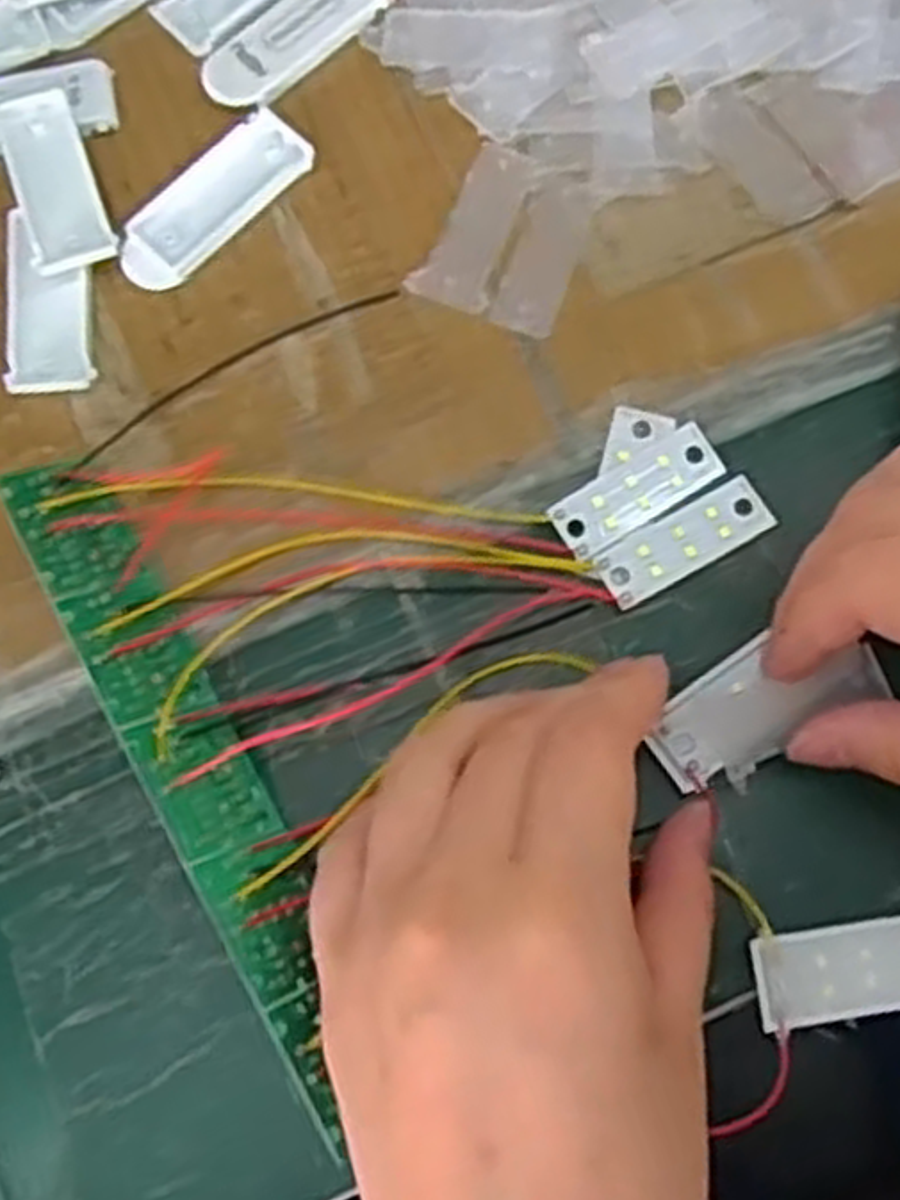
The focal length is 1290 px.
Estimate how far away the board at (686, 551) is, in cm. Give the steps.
Opposite edges: (605, 587), (762, 499)
Real size ≈ 4.5 cm
Apparent size = √((762 - 605)² + (587 - 499)²) = 180 px
Depth = focal length × real size / apparent size = 1290 × 4.5 / 180 = 32.2 cm
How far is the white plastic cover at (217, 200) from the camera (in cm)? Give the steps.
Opposite edges: (125, 278), (294, 129)
Real size ≈ 6.0 cm
Apparent size = √((294 - 125)² + (278 - 129)²) = 225 px
Depth = focal length × real size / apparent size = 1290 × 6.0 / 225 = 34.4 cm
